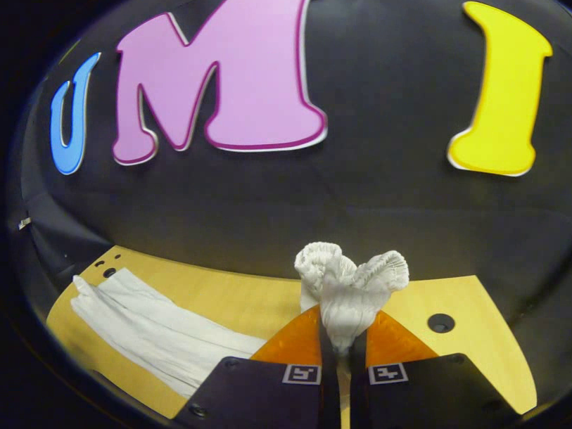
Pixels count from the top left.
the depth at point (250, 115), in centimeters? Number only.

25.6

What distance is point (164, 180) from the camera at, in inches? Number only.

14.7

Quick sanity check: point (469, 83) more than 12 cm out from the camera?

Yep.

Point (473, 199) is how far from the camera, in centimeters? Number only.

27.2

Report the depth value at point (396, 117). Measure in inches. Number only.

9.2

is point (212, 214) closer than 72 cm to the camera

Yep.

